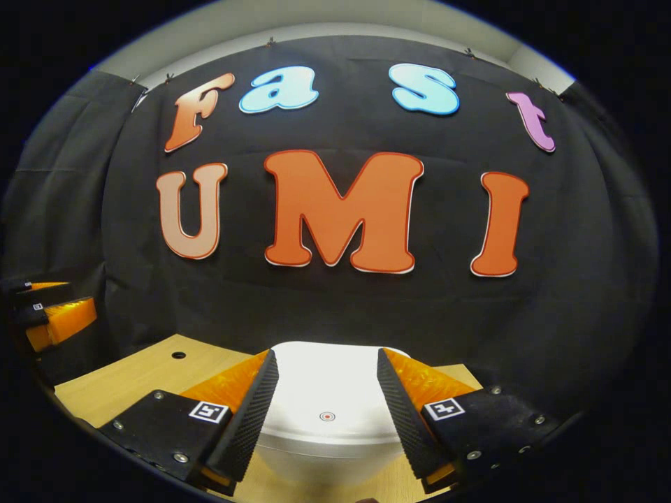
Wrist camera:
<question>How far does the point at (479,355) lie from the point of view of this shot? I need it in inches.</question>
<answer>About 20.7 inches</answer>
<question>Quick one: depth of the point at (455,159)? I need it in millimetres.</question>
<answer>About 404 millimetres</answer>
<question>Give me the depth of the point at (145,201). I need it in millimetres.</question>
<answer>About 542 millimetres</answer>
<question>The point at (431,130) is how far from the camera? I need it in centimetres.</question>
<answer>About 39.8 centimetres</answer>
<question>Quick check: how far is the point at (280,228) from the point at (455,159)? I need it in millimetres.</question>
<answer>About 439 millimetres</answer>
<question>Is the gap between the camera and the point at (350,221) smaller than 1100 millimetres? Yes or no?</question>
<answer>Yes</answer>
